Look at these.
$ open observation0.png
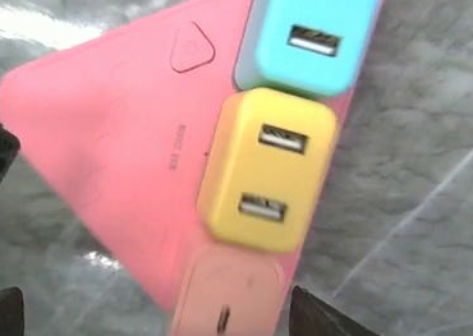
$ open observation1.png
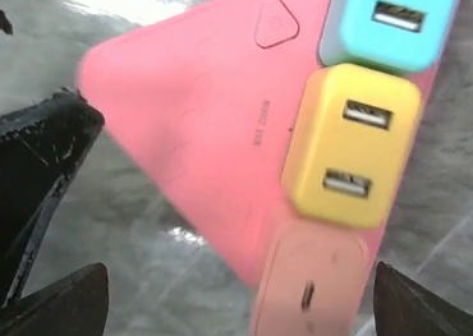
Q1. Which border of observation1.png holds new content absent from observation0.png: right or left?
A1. left

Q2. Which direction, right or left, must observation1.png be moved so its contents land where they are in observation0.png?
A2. left

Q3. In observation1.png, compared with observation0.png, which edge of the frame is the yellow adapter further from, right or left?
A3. left

